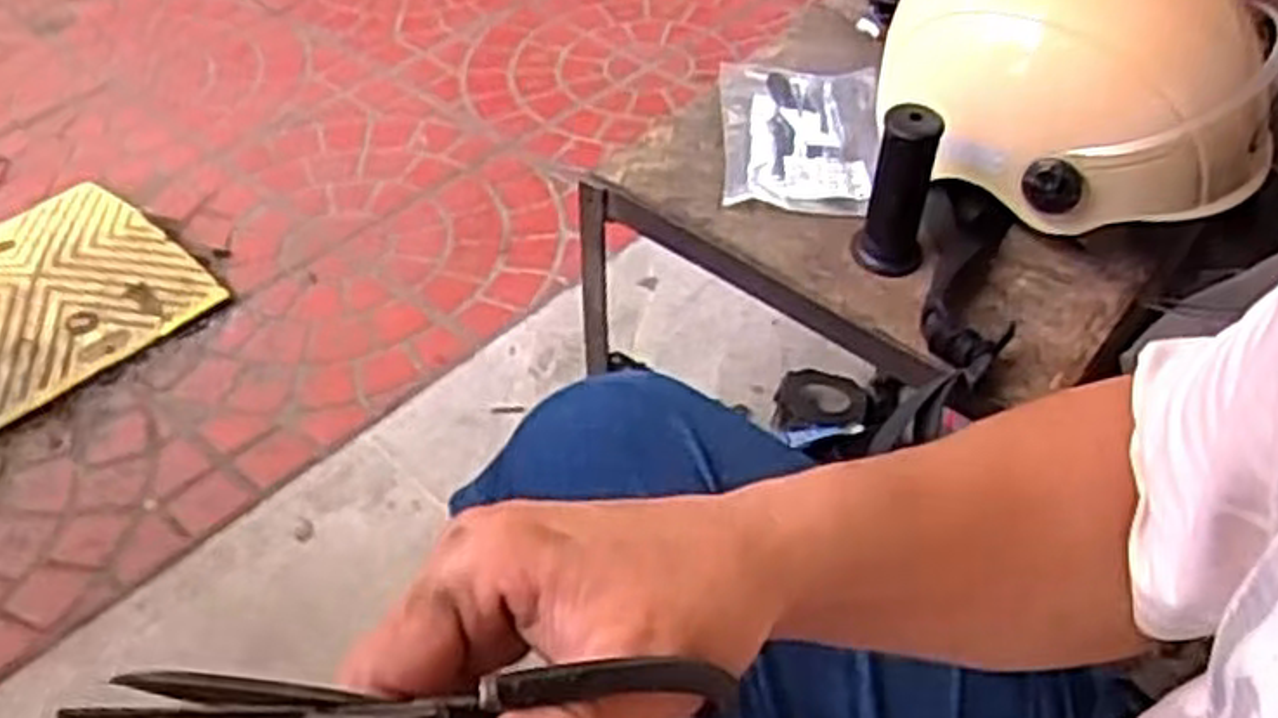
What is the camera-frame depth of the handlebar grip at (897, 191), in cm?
71.6
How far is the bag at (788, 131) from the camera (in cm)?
83.3
